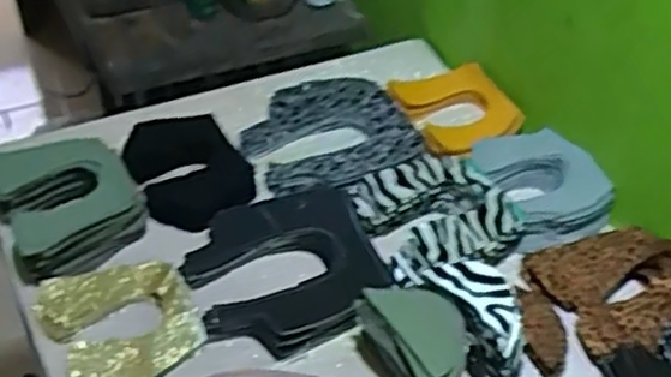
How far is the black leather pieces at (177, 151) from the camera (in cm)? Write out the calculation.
Opposite edges: (141, 122), (205, 229)
Real span ≈ 14.0 cm
Apparent span = √((205 - 141)² + (229 - 122)²) = 125 px
Focal length ≈ 820 px
Depth = focal length · real span / apparent span = 820 · 14.0 / 125 = 91.8 cm
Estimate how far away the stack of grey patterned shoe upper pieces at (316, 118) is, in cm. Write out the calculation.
Opposite edges: (248, 158), (395, 101)
Real span ≈ 18.6 cm
Apparent span = √((395 - 248)² + (158 - 101)²) = 158 px
Depth = focal length · real span / apparent span = 820 · 18.6 / 158 = 96.5 cm
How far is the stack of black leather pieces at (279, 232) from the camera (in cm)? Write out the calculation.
Opposite edges: (203, 321), (374, 246)
Real span ≈ 18.5 cm
Apparent span = √((374 - 203)² + (321 - 246)²) = 187 px
Depth = focal length · real span / apparent span = 820 · 18.5 / 187 = 81.1 cm
